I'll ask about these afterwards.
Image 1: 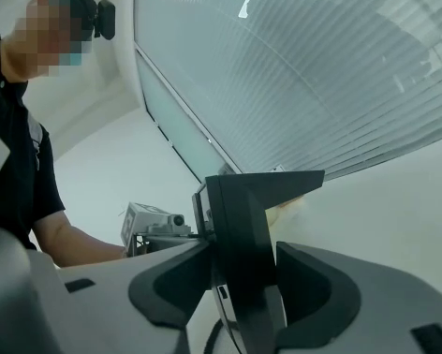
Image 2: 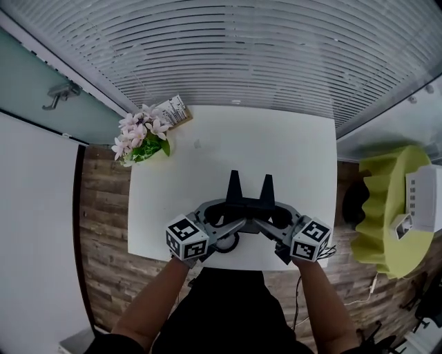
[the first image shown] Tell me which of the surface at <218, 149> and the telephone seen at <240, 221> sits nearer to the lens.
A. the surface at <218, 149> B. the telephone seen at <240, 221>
B

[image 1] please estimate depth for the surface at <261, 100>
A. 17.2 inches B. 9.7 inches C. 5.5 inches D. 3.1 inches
A

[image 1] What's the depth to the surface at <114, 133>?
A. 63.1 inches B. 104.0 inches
A

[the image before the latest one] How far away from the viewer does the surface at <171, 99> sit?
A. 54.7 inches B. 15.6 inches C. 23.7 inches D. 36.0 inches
D

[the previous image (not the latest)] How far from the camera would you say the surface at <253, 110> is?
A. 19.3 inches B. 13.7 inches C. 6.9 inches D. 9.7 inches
A

